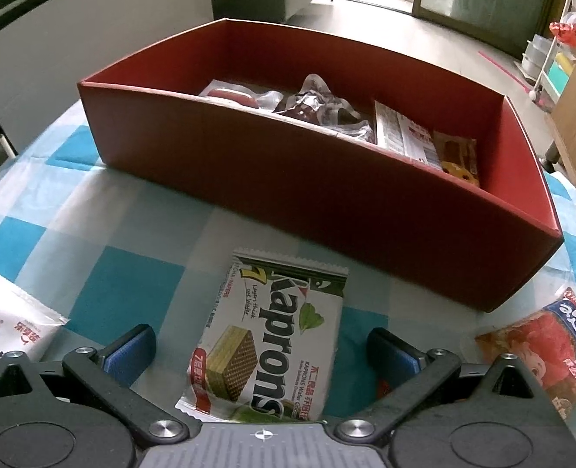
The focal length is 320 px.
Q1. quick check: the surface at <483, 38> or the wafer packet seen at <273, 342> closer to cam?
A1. I'd say the wafer packet seen at <273, 342>.

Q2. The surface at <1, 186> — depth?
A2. 20.3 cm or so.

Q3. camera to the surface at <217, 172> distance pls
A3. About 17.0 cm.

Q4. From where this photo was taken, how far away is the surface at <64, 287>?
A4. About 15.3 cm.

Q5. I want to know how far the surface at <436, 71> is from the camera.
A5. About 23.2 cm.

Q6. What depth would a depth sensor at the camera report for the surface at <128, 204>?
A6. I'd estimate 19.2 cm.

